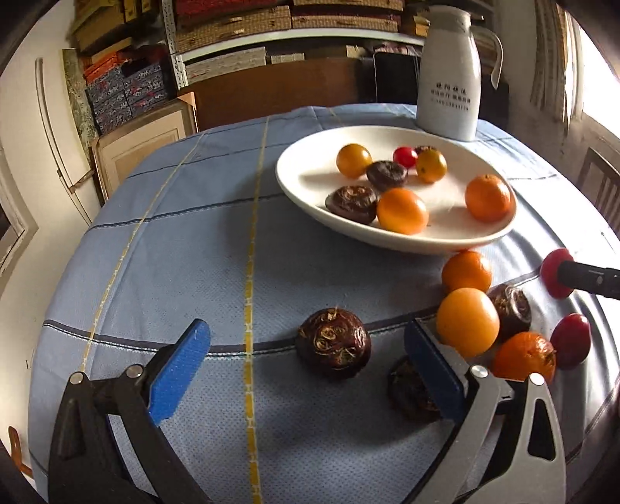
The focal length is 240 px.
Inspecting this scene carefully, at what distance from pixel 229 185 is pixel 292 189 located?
130 millimetres

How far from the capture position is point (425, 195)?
0.221 m

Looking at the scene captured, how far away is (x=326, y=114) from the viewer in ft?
1.604

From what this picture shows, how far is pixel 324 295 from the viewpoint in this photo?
161mm

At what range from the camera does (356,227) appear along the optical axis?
14.6 centimetres

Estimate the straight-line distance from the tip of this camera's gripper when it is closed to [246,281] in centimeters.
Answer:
6.5

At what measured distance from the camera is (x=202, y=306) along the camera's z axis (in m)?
0.162

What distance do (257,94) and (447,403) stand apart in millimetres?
1216

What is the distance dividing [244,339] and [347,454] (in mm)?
94

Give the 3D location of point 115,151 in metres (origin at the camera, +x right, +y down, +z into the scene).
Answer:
(-0.989, -0.536, 0.848)

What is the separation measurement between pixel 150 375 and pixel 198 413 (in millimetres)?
67

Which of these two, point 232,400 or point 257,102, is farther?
point 257,102

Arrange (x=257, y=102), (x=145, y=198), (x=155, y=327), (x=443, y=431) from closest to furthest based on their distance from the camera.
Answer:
(x=443, y=431), (x=155, y=327), (x=145, y=198), (x=257, y=102)

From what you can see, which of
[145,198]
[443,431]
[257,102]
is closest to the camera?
[443,431]

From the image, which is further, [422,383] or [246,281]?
[246,281]

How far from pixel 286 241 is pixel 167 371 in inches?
5.78

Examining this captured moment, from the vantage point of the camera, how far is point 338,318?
0.122 m

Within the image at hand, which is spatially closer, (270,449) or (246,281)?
(270,449)

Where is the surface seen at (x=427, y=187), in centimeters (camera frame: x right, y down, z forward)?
(13.4, -7.5, 23.2)

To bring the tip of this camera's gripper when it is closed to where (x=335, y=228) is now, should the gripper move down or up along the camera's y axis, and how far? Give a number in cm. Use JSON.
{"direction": "up", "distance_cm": 5.3}

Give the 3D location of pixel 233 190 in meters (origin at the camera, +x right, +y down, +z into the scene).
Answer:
(-0.089, -0.079, 0.272)

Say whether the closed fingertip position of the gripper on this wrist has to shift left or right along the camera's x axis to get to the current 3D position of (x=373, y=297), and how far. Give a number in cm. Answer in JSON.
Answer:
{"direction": "right", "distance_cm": 4.5}

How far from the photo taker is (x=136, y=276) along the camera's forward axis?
0.188 meters

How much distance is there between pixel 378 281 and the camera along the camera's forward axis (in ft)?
0.539

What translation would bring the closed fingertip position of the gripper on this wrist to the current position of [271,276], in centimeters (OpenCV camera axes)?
(-2.7, -1.9, 4.6)

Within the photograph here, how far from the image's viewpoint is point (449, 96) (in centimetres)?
31.5
